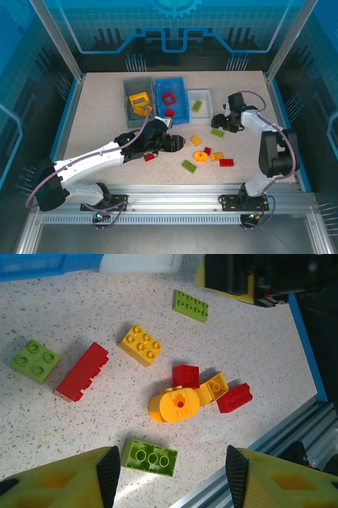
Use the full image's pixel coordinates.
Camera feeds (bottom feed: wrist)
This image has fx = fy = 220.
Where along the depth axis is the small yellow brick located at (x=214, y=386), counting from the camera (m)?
~0.333 m

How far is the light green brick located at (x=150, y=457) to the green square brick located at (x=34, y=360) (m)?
~0.163 m

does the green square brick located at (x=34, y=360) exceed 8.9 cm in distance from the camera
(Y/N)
Y

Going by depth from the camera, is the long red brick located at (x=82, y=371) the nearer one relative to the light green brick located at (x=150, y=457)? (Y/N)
Y

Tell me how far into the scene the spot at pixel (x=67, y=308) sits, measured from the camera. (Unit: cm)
~24.9 cm

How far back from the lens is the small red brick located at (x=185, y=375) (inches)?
~11.7 in

